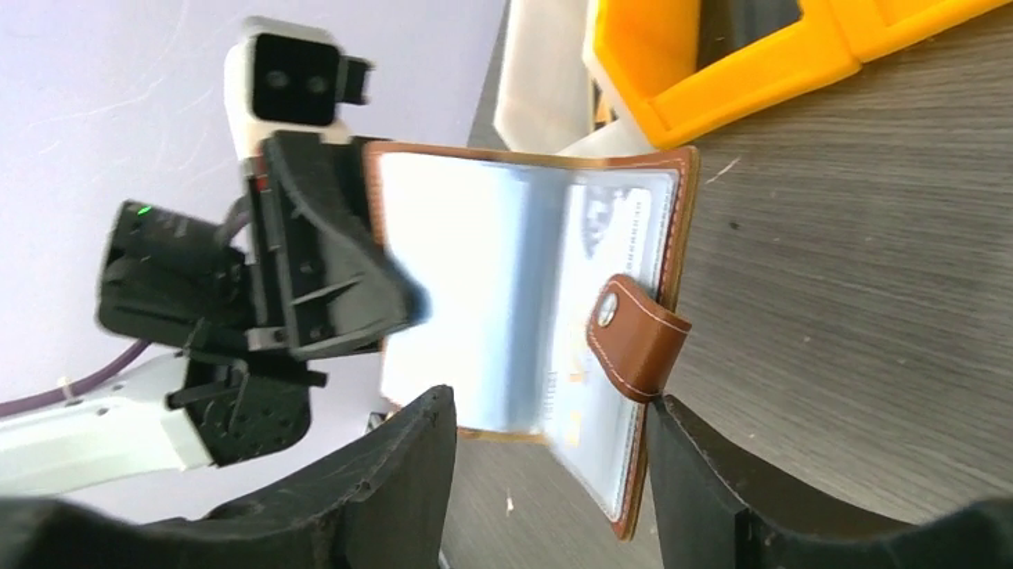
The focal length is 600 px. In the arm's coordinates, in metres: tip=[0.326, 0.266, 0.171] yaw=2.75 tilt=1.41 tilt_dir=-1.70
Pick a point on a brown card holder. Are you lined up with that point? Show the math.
Brown card holder: pixel (638, 332)
Spot straight below the gripper: (607, 412)
Offset right in the picture ≈ 0.027 m
Offset up in the picture ≈ 0.011 m
Picture right, in the arm's axes = (cos(yaw), sin(yaw)) = (cos(2.75), sin(2.75)) = (-0.924, 0.382)
Picture up, in the arm's axes = (-sin(yaw), cos(yaw)) = (-0.382, -0.924)
Move = offset right * picture right + offset up * picture up = 0.027 * (-0.924, 0.382) + 0.011 * (-0.382, -0.924) = (-0.029, 0.000) m
Goal = tip + move = (0.326, 0.266) + (-0.029, 0.000) = (0.297, 0.266) m
Length of the move = sqrt((-0.029)^2 + 0.000^2) = 0.029 m
Lined up (within 0.02 m)? 0.029 >= 0.02, so no
